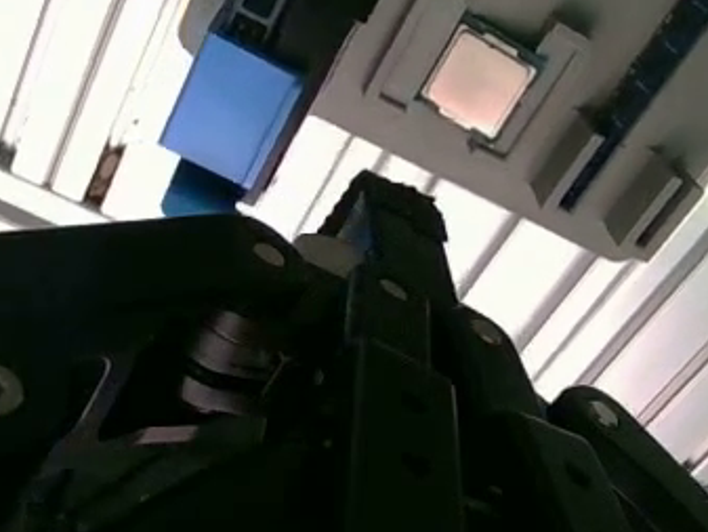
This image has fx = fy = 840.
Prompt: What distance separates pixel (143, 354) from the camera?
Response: The camera is 102 millimetres from pixel (143, 354).

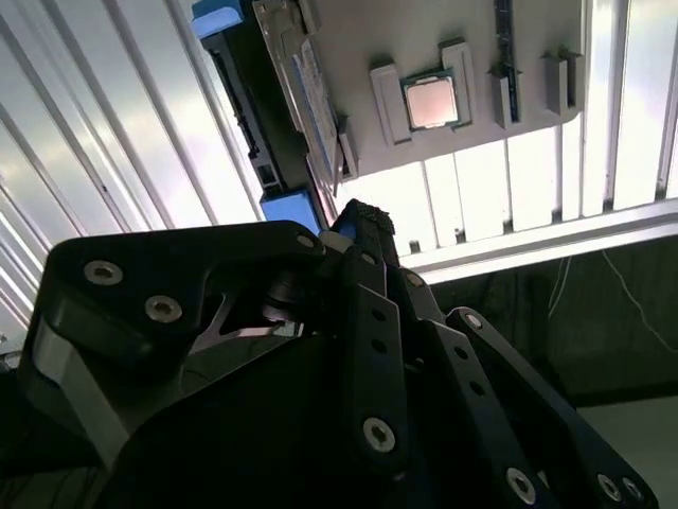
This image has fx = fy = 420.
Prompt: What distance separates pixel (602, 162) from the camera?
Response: The camera is 324 millimetres from pixel (602, 162).

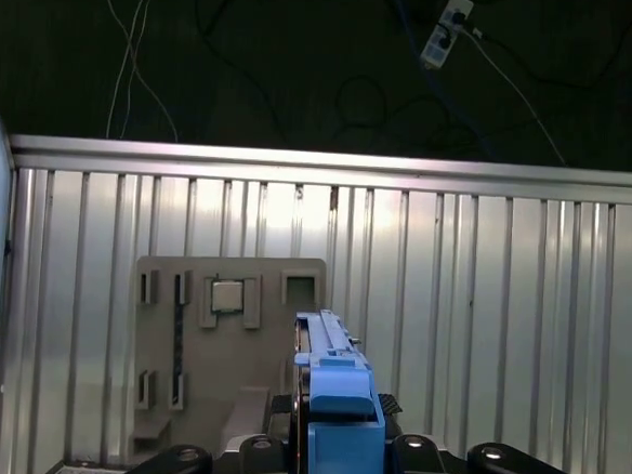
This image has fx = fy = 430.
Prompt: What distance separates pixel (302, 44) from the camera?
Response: The camera is 1351 millimetres from pixel (302, 44).

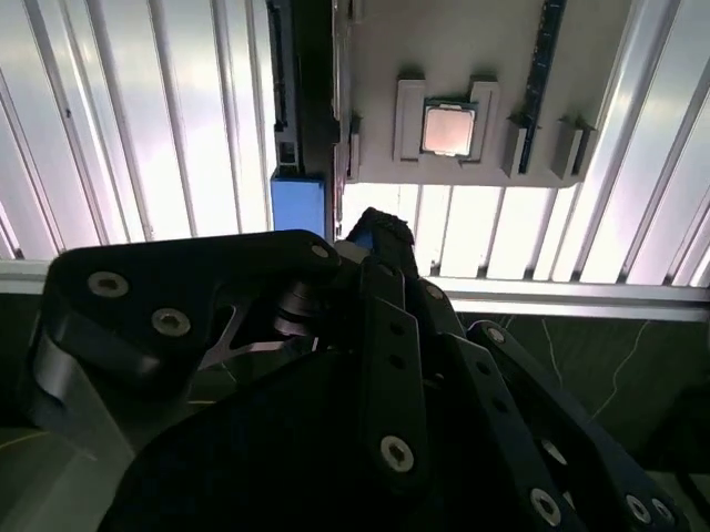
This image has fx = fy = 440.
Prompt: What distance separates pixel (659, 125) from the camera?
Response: The camera is 306 millimetres from pixel (659, 125).

